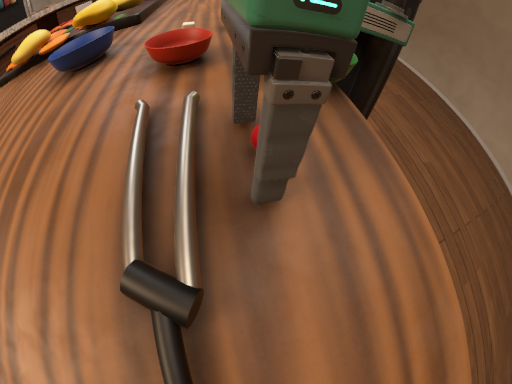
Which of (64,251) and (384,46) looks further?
(384,46)

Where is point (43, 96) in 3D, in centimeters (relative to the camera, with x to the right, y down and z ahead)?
(-45.9, -20.6, 26.1)

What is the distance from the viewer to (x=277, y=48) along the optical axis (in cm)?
7.0

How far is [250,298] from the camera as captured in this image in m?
0.130

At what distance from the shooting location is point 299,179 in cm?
18.6

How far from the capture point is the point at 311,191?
0.180 meters

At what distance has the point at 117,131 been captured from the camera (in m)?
0.203

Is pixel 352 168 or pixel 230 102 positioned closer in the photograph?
pixel 352 168

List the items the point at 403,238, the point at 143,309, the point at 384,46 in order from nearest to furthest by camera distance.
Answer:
the point at 143,309, the point at 403,238, the point at 384,46

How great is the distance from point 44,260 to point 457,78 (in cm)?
467.1

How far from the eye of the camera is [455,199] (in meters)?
1.209

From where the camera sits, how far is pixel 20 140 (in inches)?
7.53

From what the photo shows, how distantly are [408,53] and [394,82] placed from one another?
2.061 meters

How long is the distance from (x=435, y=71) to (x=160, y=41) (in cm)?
465.1

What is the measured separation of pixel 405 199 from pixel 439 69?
4.554 metres

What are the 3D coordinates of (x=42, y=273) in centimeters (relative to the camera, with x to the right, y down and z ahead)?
(-19.0, 7.2, 11.1)

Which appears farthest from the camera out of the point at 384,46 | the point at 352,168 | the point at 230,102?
the point at 384,46

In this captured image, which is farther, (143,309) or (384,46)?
(384,46)

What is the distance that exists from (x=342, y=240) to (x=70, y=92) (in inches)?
18.93

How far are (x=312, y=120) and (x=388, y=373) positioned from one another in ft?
0.617

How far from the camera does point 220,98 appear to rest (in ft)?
0.799

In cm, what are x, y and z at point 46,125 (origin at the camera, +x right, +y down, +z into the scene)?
(-33.3, -10.6, 20.9)

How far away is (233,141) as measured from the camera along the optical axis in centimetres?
20.4
